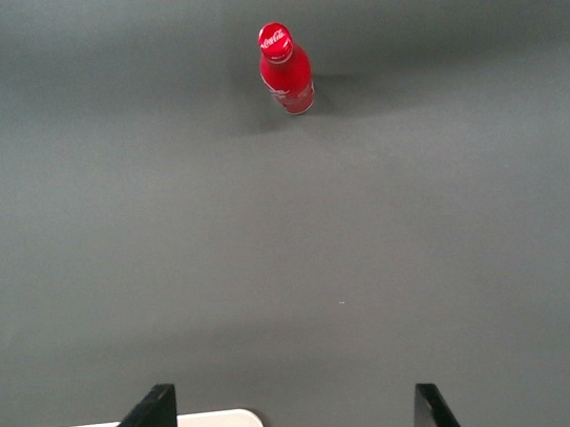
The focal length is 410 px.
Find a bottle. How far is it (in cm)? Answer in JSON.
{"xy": [285, 62], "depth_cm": 36.3}
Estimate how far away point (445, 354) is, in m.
0.544
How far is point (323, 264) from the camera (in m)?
0.537
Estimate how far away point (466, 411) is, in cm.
55.1
